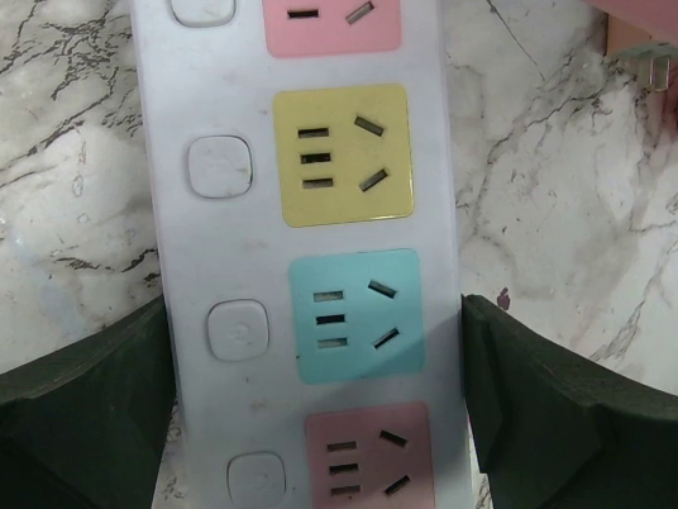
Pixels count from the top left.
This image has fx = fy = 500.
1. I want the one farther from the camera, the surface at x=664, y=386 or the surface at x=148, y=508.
The surface at x=664, y=386
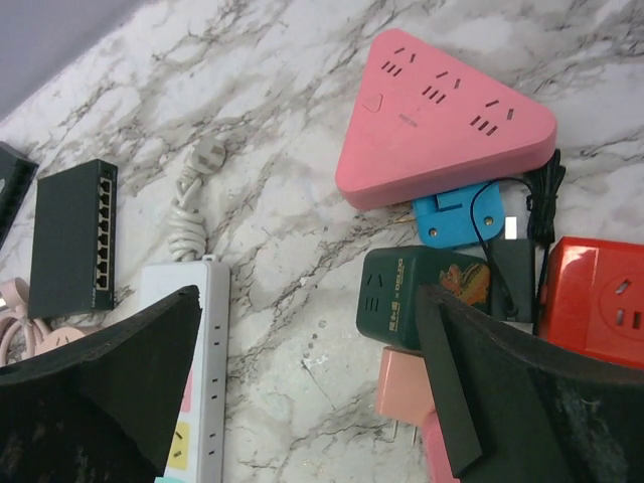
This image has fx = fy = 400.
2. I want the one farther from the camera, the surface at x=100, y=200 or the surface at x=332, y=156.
The surface at x=100, y=200
